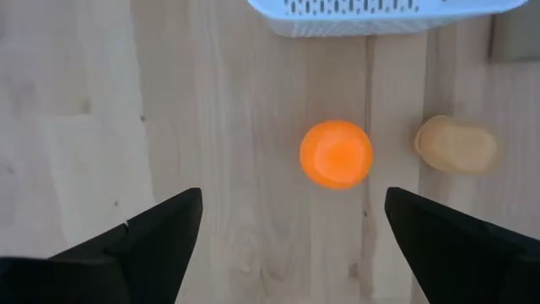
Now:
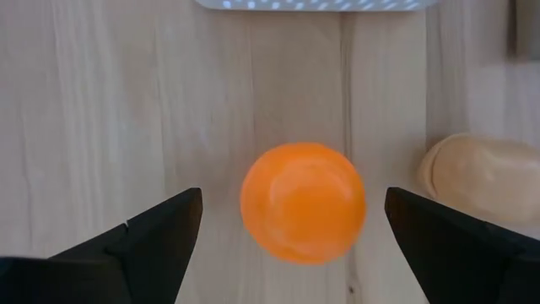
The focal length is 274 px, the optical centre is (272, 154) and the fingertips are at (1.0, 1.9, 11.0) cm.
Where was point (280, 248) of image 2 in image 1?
[321, 177]
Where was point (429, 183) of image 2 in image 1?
[418, 146]
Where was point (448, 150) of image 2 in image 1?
[430, 126]
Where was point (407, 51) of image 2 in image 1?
[412, 60]
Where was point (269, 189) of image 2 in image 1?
[317, 146]
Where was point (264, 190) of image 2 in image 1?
[314, 146]
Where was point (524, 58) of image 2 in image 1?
[500, 62]
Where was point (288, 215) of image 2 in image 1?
[327, 160]
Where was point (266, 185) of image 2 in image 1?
[315, 144]
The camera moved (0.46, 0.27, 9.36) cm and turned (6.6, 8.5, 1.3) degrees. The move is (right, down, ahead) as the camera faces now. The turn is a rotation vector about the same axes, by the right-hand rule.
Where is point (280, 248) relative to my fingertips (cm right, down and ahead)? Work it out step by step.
Same point in image 1: (321, 177)
Lens distortion: small
Without the rotation = (321, 177) rotated by (-6.6, -8.5, -1.3) degrees = (281, 208)
Disparity in y = 208 − 248 = -40 px
Pixels from centre = 208 − 154 = 54 px
Depth = (focal length × move down − pixels from centre × move ahead) / disparity = (274 × 0.27 − 54 × 9.36) / (-40) = (73.98 − 505.44) / (-40) = -431.46 / (-40) = 10.8 cm
Right of the camera = (x − centre x) × depth / focal length = (280 − 272) × 10.8 / 274 = 0.3 cm
Down from the camera = (y − centre y) × depth / focal length = (248 − 154) × 10.8 / 274 = 3.7 cm
From the fingertips = (right, down, depth) − fingertips = (0.3, 3.7, 10.8) − (1.0, 1.9, 11.0) = (-0.7, 1.8, -0.2) cm
If I closed now, would that point be between the fingertips? maybe
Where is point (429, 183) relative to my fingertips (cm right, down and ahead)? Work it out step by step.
Same point in image 1: (418, 146)
Lens distortion: small
Without the rotation = (418, 146) rotated by (-6.6, -8.5, -1.3) degrees = (370, 175)
Disparity in x = 370 − 429 = -59 px
Pixels from centre = 370 − 272 = 98 px
Depth = (focal length × move right − pixels from centre × move ahead) / disparity = (274 × 0.46 − 98 × 9.36) / (-59) = (126.04 − 917.28) / (-59) = -791.24 / (-59) = 13.4 cm
Right of the camera = (x − centre x) × depth / focal length = (429 − 272) × 13.4 / 274 = 7.7 cm
Down from the camera = (y − centre y) × depth / focal length = (183 − 154) × 13.4 / 274 = 1.4 cm
From the fingertips = (right, down, depth) − fingertips = (7.7, 1.4, 13.4) − (1.0, 1.9, 11.0) = (6.7, -0.5, 2.4) cm
If I closed now, would that point be between the fingertips? no
